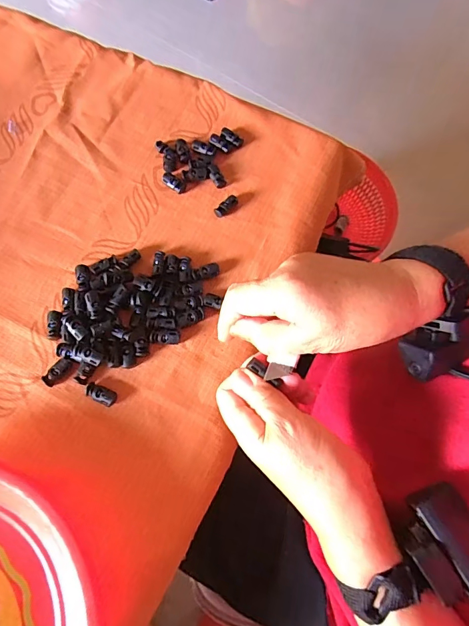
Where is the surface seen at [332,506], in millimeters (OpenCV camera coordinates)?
(57, 117, 244)

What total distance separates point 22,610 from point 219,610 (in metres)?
0.211

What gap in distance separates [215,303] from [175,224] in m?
0.102

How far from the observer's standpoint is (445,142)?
179.1cm

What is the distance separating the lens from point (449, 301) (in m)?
0.283

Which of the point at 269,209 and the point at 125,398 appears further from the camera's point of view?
the point at 269,209

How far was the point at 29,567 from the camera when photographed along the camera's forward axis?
288 mm

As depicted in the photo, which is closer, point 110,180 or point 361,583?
point 361,583

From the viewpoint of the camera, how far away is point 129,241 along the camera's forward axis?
0.403 m

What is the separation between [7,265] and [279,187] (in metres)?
0.298

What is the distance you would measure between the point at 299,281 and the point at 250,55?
63.38 inches

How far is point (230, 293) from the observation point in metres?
0.287

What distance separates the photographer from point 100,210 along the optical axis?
0.411m

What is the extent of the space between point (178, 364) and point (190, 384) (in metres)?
0.022

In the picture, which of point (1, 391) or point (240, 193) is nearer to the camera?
point (1, 391)

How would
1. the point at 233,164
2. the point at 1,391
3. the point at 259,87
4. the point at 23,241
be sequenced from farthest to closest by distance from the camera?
1. the point at 259,87
2. the point at 233,164
3. the point at 23,241
4. the point at 1,391

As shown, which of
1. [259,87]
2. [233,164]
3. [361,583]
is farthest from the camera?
[259,87]

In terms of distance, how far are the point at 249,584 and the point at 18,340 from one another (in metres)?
0.324

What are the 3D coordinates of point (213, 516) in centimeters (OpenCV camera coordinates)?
(-2.6, 21.2, 41.0)

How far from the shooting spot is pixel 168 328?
36.5 centimetres

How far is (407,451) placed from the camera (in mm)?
301

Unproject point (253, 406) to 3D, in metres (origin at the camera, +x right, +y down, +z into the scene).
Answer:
(0.011, 0.066, 0.279)

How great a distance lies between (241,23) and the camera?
4.710 feet
